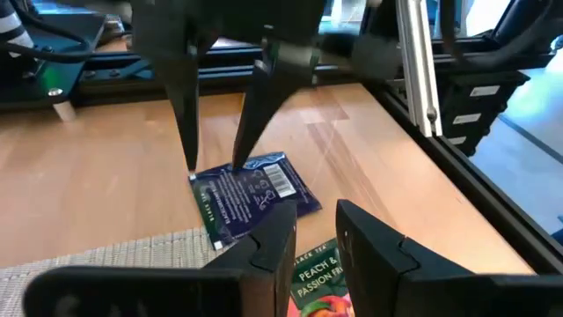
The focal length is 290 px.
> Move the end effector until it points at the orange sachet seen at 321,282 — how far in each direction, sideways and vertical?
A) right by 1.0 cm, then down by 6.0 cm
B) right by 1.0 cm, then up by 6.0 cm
A) right by 1.0 cm, then down by 6.0 cm
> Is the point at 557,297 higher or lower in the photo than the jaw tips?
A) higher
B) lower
B) lower
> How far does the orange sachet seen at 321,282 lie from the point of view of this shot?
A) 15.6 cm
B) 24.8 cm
A) 15.6 cm
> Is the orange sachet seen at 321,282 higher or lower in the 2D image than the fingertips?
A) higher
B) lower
B) lower
